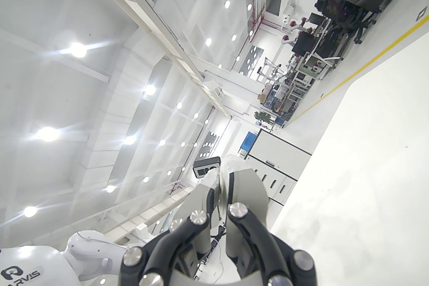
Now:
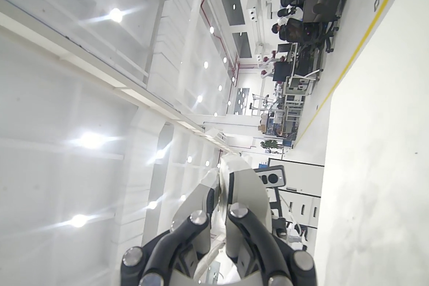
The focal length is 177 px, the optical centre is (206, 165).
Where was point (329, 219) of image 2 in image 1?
[303, 193]
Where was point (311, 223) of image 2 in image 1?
[275, 197]
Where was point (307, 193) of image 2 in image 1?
[283, 172]
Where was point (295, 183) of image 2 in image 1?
[275, 160]
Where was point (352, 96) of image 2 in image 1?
[373, 91]
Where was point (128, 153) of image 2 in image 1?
[115, 77]
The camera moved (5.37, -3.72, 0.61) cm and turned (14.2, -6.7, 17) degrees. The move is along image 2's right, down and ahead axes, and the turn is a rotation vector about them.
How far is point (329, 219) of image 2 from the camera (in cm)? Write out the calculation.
Same point in image 1: (303, 193)
Lens distortion: too large to triangulate
Estimated depth ≈ 43.9 cm
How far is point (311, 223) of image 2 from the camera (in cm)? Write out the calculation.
Same point in image 1: (275, 197)
Lens distortion: small
With the camera's turn undone = (275, 197) rotated by (-14.2, 6.7, -17) degrees = (320, 220)
Disparity in x = 320 − 311 = 9 px, too small to triangulate
Estimated depth ≈ 168.9 cm
